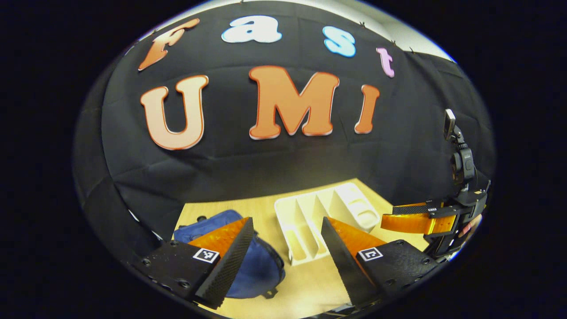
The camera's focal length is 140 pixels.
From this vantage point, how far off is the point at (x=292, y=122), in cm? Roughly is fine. It's 51 centimetres away.
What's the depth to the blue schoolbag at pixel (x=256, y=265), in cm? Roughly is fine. 33 centimetres, roughly.
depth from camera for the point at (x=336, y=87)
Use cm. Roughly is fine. The depth is 45 centimetres.
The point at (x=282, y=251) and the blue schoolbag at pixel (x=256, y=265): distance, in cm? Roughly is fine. The distance is about 13 centimetres.
